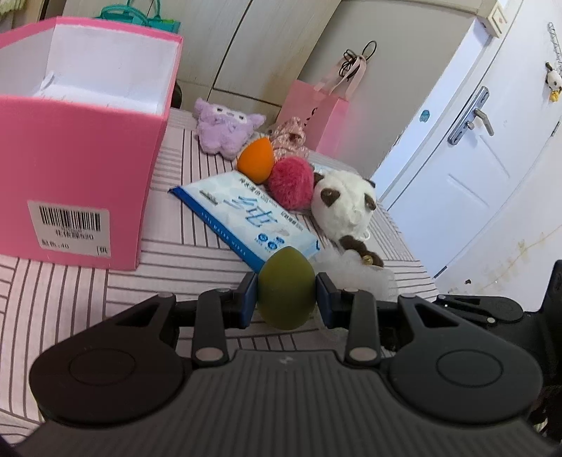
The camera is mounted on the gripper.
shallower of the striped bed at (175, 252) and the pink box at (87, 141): The pink box
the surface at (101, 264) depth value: 13.4 centimeters
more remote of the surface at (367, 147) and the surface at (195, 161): The surface at (367, 147)
